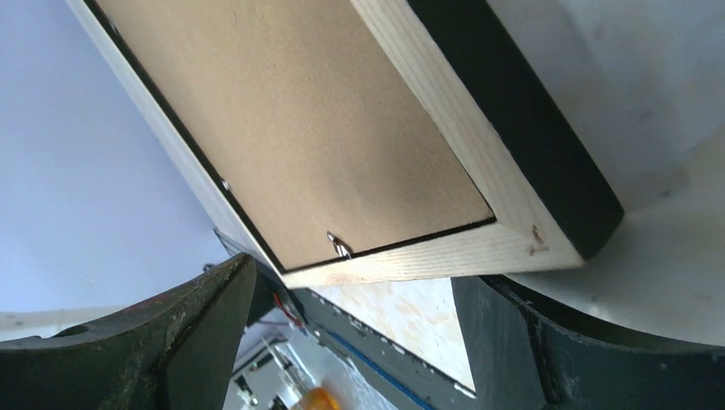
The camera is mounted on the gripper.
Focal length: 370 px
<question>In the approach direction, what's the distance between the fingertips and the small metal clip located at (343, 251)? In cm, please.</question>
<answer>4.2</answer>
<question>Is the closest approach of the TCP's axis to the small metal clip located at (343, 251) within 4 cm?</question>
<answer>No.</answer>
